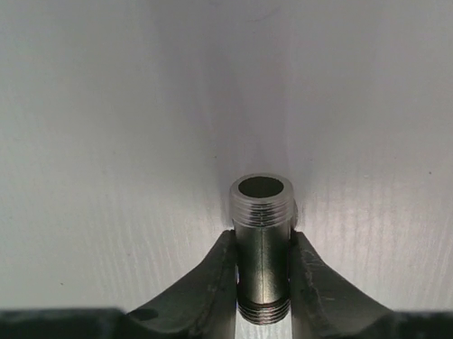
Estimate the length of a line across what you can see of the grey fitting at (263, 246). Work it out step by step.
Real size: about 5.2 cm
Endpoints: (263, 174), (263, 324)
Size in pixels = 324 - 174 = 150 px
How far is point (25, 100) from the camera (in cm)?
12.9
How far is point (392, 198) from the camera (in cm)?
14.8
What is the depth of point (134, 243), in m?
0.159
